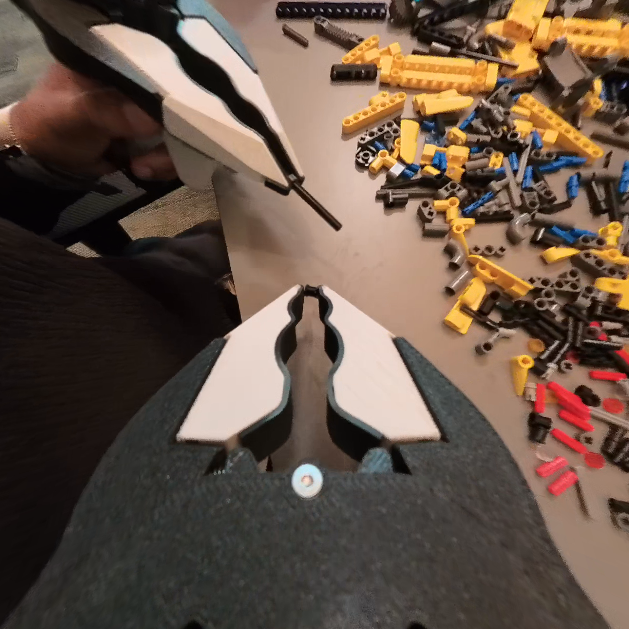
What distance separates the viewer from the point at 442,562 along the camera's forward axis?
4.2 centimetres

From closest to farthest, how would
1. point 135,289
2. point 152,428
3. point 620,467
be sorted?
point 152,428, point 620,467, point 135,289

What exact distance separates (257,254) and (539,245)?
0.193 metres

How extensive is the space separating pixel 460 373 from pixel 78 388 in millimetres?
223

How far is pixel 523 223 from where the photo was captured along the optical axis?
6.83 inches

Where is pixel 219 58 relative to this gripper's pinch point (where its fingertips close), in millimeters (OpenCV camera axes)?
(-50, -121, -14)

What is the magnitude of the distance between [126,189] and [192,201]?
38.30 inches

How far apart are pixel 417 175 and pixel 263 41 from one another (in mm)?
203

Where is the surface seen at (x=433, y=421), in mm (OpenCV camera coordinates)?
(31, 27, 68)

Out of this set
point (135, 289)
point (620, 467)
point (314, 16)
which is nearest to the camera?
point (620, 467)

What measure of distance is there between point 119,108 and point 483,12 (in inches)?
11.99

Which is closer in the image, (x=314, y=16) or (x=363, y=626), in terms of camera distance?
(x=363, y=626)

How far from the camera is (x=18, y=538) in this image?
4.43 inches

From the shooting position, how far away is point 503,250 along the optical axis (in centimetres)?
17.5

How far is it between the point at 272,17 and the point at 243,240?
0.784ft

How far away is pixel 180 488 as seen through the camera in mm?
54

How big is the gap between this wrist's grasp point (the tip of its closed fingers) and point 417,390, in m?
0.090

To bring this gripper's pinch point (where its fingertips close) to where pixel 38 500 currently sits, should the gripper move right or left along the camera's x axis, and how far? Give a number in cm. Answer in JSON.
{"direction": "left", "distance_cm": 12.6}

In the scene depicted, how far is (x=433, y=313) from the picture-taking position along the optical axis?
0.172 metres

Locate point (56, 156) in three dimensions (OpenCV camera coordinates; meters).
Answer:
(-0.174, -0.106, 0.178)

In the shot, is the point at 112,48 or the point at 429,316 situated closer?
the point at 112,48

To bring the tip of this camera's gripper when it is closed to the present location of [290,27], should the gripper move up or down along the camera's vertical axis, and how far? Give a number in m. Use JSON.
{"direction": "up", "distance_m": 0.256}

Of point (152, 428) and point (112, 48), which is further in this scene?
point (112, 48)

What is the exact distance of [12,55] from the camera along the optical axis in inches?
56.77

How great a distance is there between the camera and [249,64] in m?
0.148

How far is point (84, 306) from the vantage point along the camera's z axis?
0.567 feet

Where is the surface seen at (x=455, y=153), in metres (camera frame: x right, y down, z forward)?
(0.102, -0.117, 0.191)
